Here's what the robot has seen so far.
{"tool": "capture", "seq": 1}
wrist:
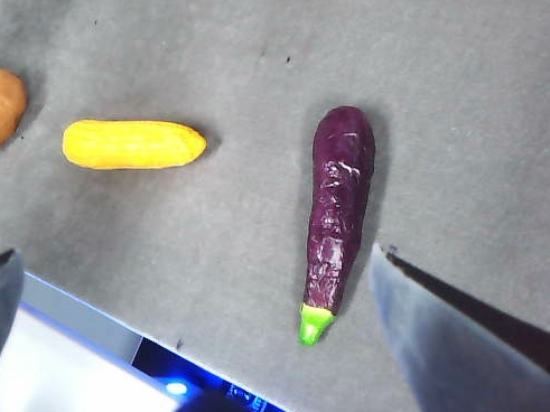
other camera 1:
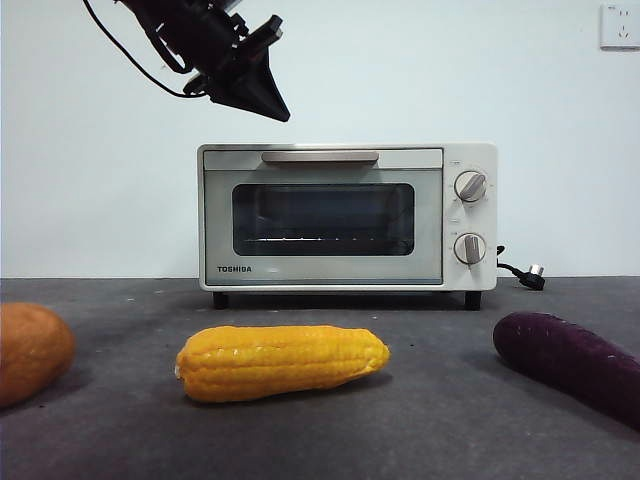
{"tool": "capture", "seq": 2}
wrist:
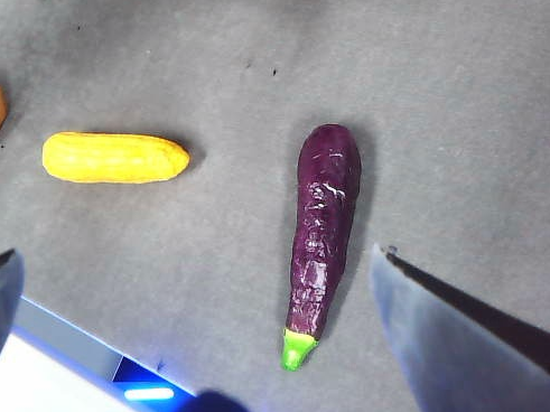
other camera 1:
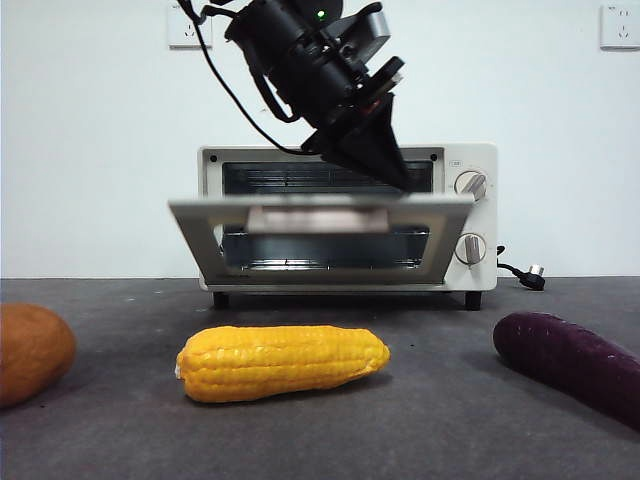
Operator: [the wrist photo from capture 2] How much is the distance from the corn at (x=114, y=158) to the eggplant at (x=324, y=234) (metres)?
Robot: 0.174 meters
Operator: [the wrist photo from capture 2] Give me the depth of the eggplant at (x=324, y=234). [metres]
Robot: 0.329 meters
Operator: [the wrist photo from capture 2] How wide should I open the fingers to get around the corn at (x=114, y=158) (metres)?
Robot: 0.040 meters
